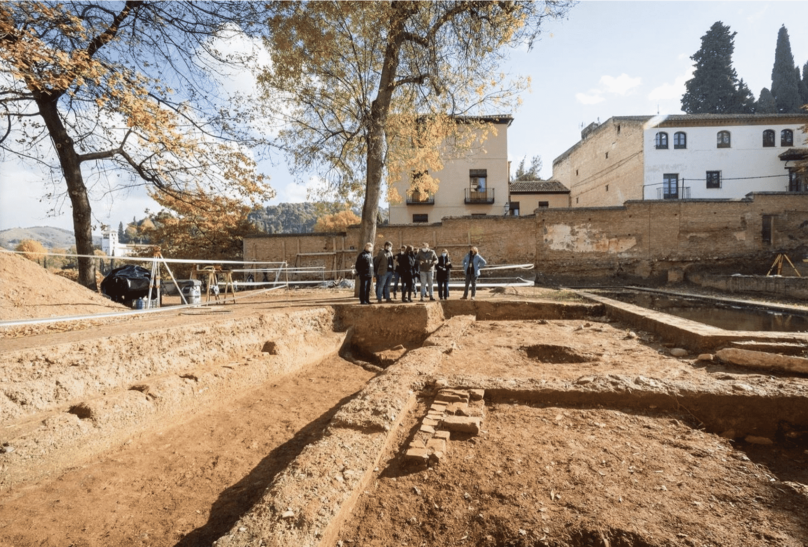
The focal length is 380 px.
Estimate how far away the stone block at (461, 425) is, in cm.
320.7
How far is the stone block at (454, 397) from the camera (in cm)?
382.6
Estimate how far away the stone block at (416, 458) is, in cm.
275.8
